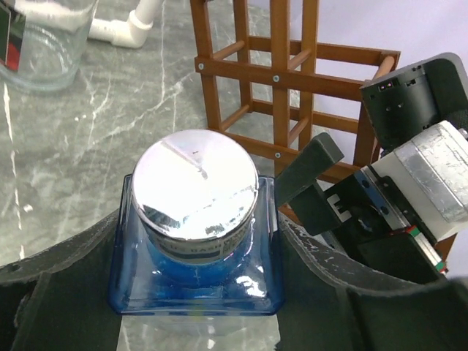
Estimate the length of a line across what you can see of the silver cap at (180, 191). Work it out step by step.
Actual span ~ 3.7 cm
Edge pixels: (132, 176), (251, 213)
Span in the image = sqrt((251 - 132)**2 + (213 - 176)**2) = 125 px
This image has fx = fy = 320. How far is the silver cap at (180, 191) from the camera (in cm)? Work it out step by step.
Depth = focal length * actual span / span in the image = 320 * 3.7 / 125 = 9.5 cm
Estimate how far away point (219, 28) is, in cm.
62.2
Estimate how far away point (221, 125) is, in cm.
46.7
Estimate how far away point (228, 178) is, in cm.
9.3
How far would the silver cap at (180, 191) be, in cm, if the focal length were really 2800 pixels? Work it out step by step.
Depth = focal length * actual span / span in the image = 2800 * 3.7 / 125 = 82.9 cm
